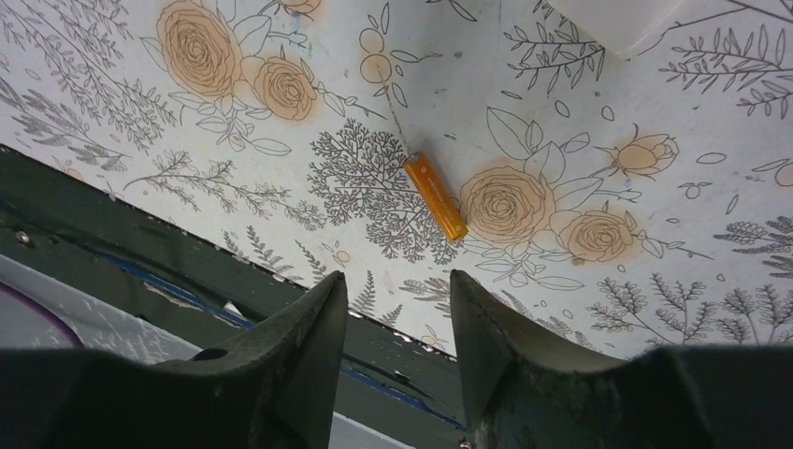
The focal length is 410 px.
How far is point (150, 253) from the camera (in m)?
0.267
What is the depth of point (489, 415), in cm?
8.6
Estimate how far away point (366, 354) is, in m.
0.266
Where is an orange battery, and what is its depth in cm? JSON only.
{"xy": [420, 170], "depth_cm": 16.7}
